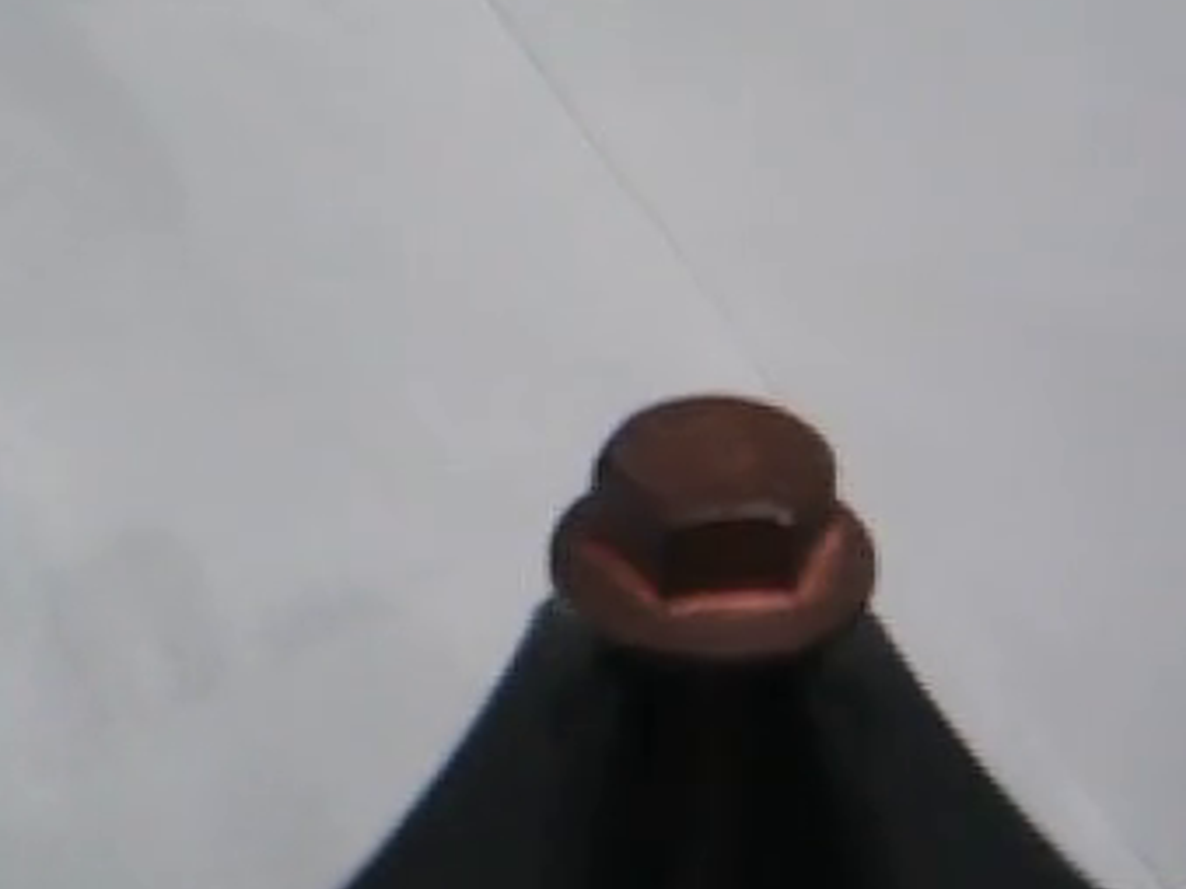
Operator: I'm wondering whether the bolt at <711, 544> is less wide than 3 cm. Return a boolean.
Robot: True
Operator: Depth to the bolt at <711, 544>, please.
Robot: 10.5 cm.
